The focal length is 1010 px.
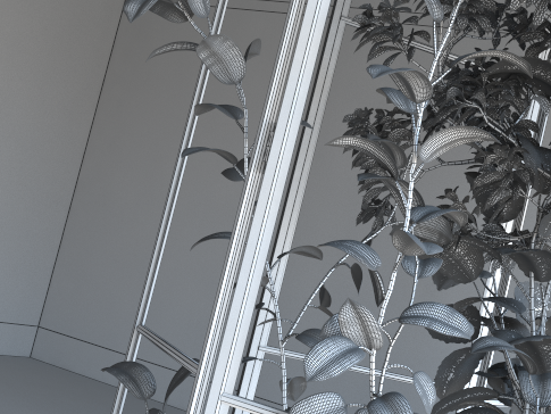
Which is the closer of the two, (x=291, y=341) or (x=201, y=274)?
(x=291, y=341)

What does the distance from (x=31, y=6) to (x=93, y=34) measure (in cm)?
85

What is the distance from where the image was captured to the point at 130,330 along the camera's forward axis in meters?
9.67

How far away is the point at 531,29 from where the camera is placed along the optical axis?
2.95m

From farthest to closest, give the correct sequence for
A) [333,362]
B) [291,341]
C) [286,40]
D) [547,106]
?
1. [291,341]
2. [547,106]
3. [286,40]
4. [333,362]

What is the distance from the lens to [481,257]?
9.33ft

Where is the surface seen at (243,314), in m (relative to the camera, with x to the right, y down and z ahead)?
(-0.06, 0.22, 2.08)

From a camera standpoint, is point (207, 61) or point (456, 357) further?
point (456, 357)

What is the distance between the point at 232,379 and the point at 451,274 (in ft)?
3.42

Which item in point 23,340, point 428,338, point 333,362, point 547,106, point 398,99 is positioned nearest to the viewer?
point 333,362

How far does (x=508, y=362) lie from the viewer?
275cm

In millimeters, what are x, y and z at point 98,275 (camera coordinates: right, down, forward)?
(-1729, 673, 10001)

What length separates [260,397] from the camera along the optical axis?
879cm

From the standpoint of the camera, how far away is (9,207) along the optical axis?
9705 mm

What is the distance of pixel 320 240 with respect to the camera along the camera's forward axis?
28.8 feet

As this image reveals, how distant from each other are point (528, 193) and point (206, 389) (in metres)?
1.80

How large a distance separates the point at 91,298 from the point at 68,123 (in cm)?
175

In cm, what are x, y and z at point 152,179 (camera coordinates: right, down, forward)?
(-118, -27, 987)

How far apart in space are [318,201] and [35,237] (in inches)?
118

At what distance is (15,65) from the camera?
31.1ft

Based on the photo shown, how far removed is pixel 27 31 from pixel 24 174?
1352 millimetres

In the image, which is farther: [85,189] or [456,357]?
[85,189]

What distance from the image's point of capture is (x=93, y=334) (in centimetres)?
989
